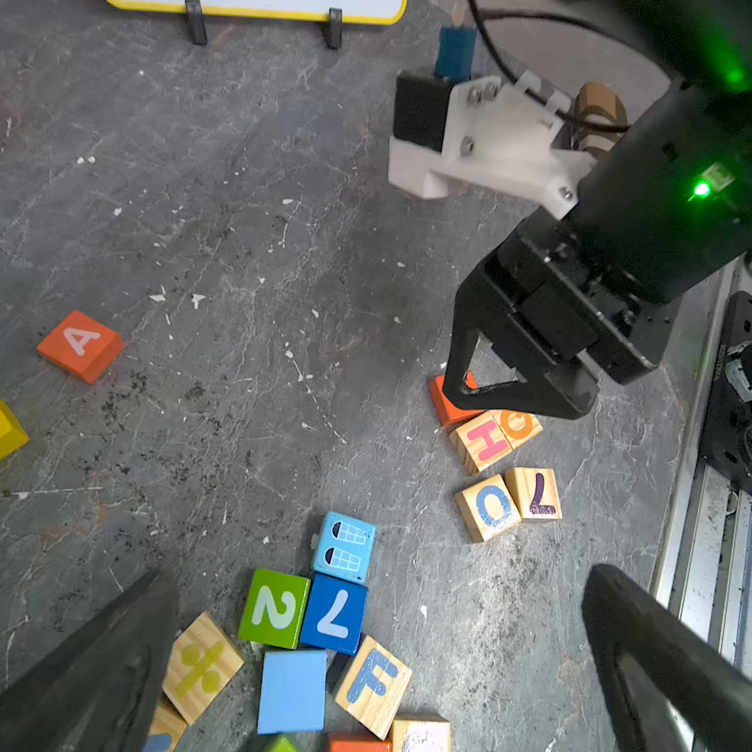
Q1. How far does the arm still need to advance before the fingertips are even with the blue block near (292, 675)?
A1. 2.1 inches.

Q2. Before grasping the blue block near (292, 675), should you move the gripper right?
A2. No.

